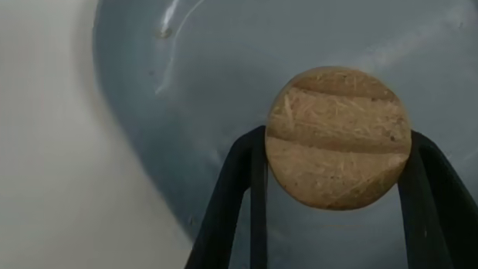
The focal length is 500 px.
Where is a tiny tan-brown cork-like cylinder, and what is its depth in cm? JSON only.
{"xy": [337, 142], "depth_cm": 11.5}
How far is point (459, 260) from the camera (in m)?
0.09
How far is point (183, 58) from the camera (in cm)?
17.9
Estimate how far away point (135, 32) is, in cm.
17.7
